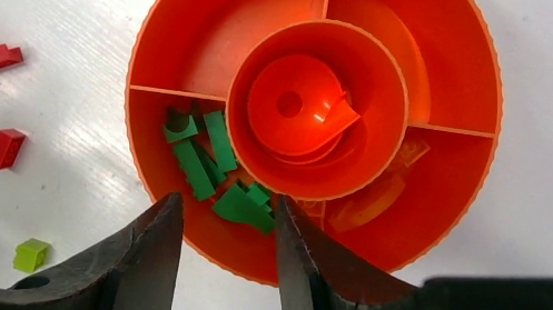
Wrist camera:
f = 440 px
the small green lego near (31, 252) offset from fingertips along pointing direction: 4 centimeters
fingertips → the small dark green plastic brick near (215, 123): 8 centimeters
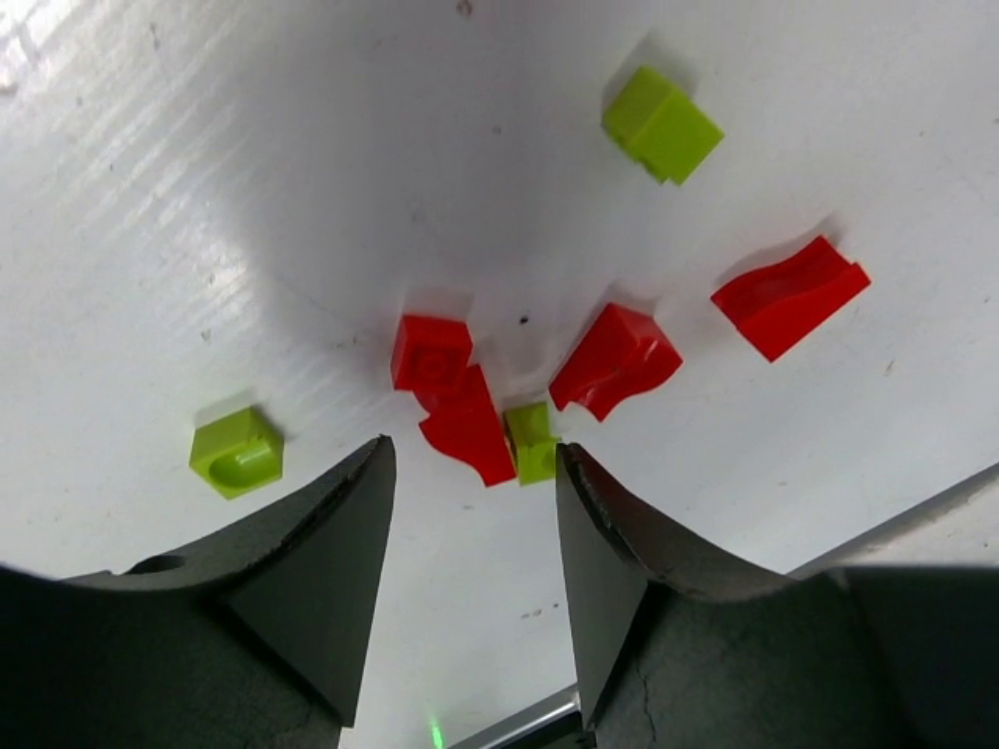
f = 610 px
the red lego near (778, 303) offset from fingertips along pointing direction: 3 centimeters
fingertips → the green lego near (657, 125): 8 centimeters
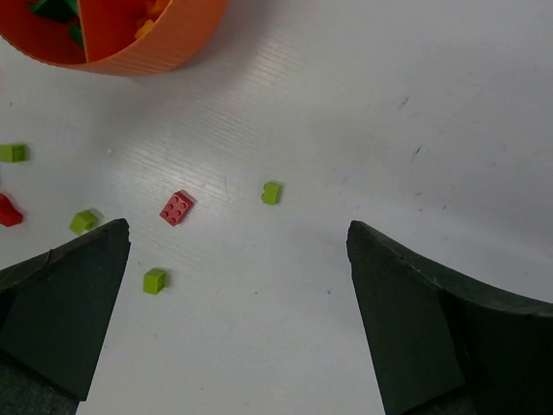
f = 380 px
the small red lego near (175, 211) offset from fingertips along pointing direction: 10 centimeters
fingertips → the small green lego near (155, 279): 19 centimeters
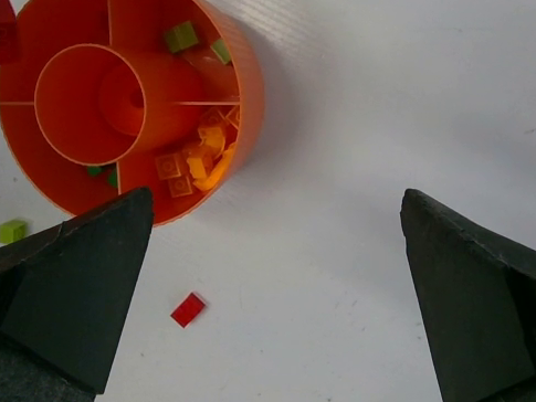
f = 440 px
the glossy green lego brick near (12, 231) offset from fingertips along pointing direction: 9 centimeters
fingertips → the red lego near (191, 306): 25 centimeters
